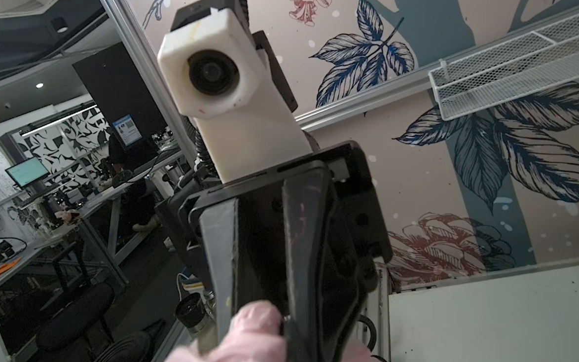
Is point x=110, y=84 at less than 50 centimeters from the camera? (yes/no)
No

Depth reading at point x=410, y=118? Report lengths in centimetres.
61.4

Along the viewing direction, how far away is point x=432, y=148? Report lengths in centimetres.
62.9

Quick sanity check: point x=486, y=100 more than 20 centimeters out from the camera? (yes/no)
Yes

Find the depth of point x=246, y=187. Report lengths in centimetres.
16.7

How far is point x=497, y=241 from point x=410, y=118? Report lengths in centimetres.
28.8

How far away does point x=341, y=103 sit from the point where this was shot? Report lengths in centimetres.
59.2

